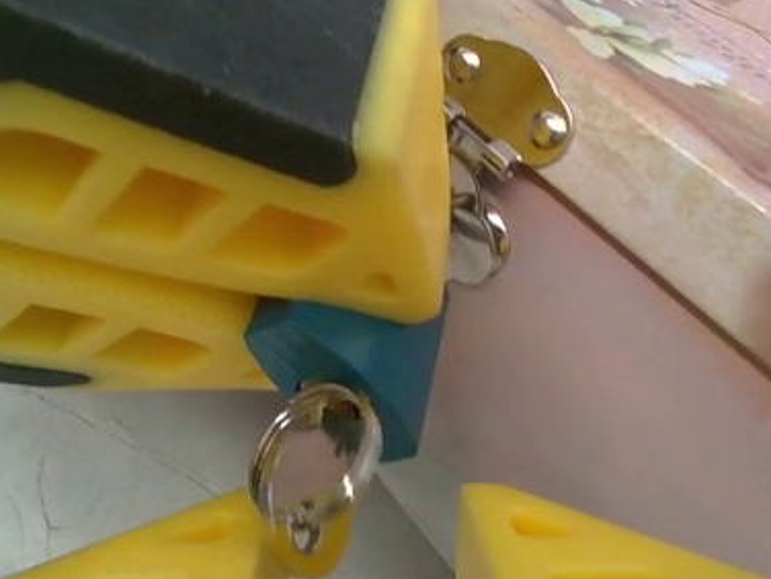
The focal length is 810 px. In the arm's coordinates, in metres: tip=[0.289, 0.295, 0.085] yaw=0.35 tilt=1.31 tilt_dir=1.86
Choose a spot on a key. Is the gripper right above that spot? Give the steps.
Key: pixel (310, 491)
Going straight down, the gripper lands at: (372, 526)
Gap right in the image ≈ -0.010 m
Gap up in the image ≈ -0.005 m, ignoring height (the point only appears above the landing spot because of the viewpoint)
Image right, in the arm's axes = (cos(yaw), sin(yaw)) = (cos(0.35), sin(0.35)) = (0.939, 0.343)
Image up, in the arm's axes = (-sin(yaw), cos(yaw)) = (-0.343, 0.939)
Move = gap right × image right + gap up × image up = -0.010 × (0.939, 0.343) + (-0.005) × (-0.343, 0.939) = (-0.008, -0.008) m
Goal = tip + move = (0.289, 0.295) + (-0.008, -0.008) = (0.281, 0.287) m
Distance to move = √((-0.008)² + (-0.008)²) = 0.011 m
Lined up (within 0.02 m)? 0.011 < 0.02, so yes
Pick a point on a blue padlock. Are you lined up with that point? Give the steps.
Blue padlock: pixel (339, 362)
Going straight down, the gripper lands at: (372, 526)
Gap right in the image ≈ -0.008 m
Gap up in the image ≈ 0.006 m
Image right, in the arm's axes = (cos(yaw), sin(yaw)) = (cos(0.35), sin(0.35)) = (0.939, 0.343)
Image up, in the arm's axes = (-sin(yaw), cos(yaw)) = (-0.343, 0.939)
Move = gap right × image right + gap up × image up = -0.008 × (0.939, 0.343) + 0.006 × (-0.343, 0.939) = (-0.010, 0.003) m
Goal = tip + move = (0.289, 0.295) + (-0.010, 0.003) = (0.279, 0.298) m
Distance to move = √((-0.010)² + 0.003²) = 0.010 m
Lined up (within 0.02 m)? 0.010 < 0.02, so yes
